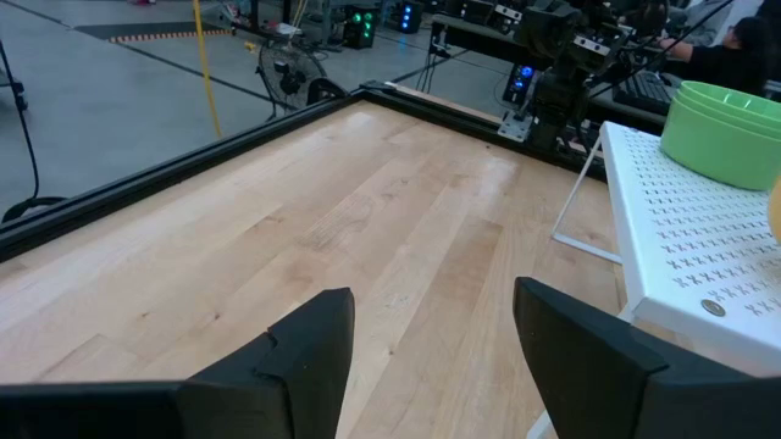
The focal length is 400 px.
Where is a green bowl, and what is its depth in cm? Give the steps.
Location: (727, 153)
Edges: (710, 177), (730, 125)
Size in pixels = √((730 − 710)² + (177 − 125)²) = 56 px
Actual size ≈ 4.6 cm
Depth = focal length × actual size / size in pixels = 400 × 4.6 / 56 = 32.9 cm
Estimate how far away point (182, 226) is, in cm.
39.0
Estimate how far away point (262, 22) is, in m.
4.52
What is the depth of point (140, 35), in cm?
368.3
